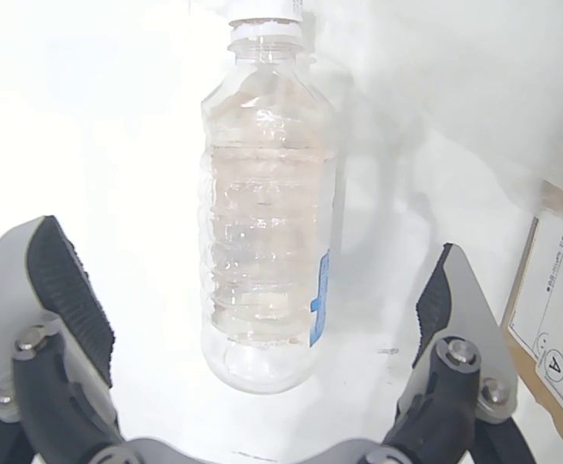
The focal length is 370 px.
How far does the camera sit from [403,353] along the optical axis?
9.63 inches

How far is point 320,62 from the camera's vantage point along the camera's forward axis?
18.1 centimetres

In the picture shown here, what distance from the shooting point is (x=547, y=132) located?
186mm

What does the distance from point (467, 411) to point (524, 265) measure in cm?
16.5

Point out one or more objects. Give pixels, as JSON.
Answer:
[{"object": "clear water bottle", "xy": [268, 205]}]

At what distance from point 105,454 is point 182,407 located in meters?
0.24

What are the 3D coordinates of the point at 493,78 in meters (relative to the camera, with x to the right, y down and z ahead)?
(0.101, -0.074, 0.178)

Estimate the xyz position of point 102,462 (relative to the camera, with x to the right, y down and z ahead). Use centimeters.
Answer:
(-2.9, 3.8, 5.7)

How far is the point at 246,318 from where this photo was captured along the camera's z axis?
168 mm

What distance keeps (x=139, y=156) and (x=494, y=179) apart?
194mm

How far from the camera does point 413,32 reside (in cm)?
17.4

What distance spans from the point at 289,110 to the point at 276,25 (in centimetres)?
3.1

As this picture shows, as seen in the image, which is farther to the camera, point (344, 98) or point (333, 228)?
point (333, 228)

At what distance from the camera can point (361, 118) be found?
7.50 inches

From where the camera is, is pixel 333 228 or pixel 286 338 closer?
pixel 286 338

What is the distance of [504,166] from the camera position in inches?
7.66

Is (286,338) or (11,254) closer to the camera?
(11,254)

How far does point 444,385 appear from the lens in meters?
0.08
